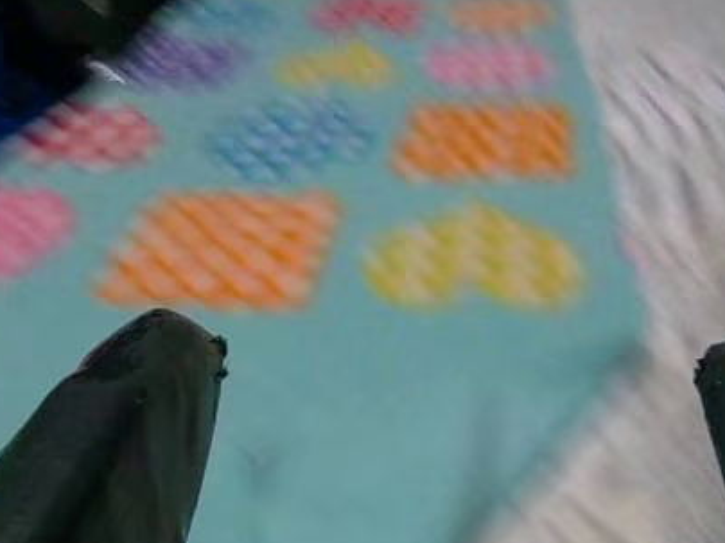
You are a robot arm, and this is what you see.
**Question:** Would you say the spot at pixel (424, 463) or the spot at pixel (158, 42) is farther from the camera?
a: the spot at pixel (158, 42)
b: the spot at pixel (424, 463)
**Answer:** a

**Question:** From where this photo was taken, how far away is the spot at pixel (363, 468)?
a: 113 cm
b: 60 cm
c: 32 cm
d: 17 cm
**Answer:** c

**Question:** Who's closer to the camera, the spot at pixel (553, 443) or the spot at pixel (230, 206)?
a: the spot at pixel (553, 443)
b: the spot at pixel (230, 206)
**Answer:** a

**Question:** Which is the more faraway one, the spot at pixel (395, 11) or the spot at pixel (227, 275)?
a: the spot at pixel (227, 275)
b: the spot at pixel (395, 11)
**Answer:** b

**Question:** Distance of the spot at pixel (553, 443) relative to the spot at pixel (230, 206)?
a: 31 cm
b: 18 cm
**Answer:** a

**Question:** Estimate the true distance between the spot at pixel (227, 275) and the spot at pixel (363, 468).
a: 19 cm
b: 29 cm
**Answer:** a

